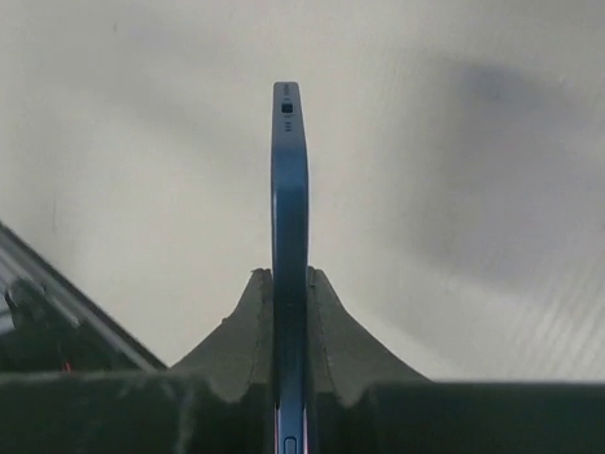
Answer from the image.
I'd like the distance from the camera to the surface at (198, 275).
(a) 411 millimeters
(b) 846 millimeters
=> a
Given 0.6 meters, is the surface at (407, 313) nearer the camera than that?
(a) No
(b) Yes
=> b
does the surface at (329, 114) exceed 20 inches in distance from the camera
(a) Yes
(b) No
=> b
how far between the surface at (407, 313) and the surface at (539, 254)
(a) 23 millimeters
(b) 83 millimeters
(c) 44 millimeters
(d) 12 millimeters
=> b
